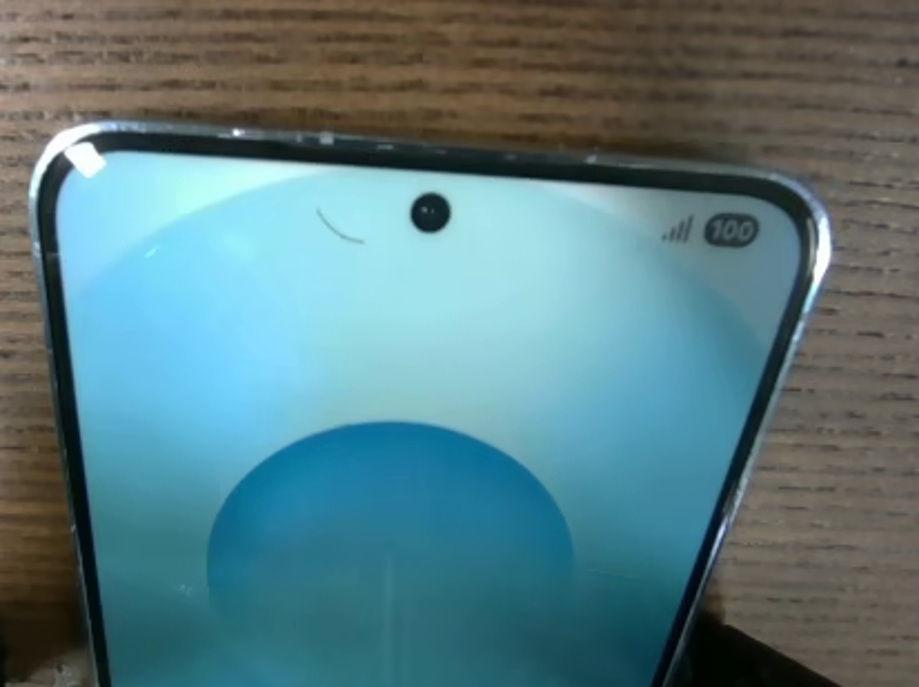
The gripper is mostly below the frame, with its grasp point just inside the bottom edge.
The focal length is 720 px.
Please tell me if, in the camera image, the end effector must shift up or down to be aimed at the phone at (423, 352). Up.
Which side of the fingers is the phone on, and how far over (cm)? Right by 0.8cm.
